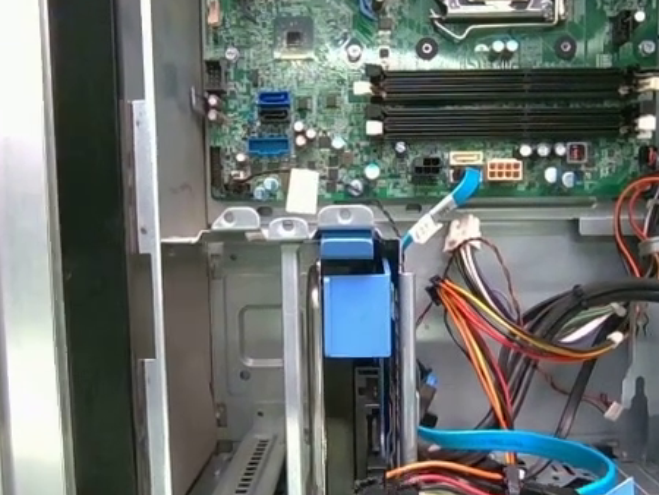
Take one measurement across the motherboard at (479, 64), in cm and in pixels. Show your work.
Real span: about 24.5 cm
Edges: (205, 64), (656, 64)
Span in pixels = 656 - 205 = 451 px
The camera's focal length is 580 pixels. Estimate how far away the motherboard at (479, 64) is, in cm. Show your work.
Depth = focal length * real span / span in pixels = 580 * 24.5 / 451 = 31.5 cm
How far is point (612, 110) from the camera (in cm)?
30.9
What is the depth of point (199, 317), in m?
0.31
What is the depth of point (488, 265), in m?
0.33
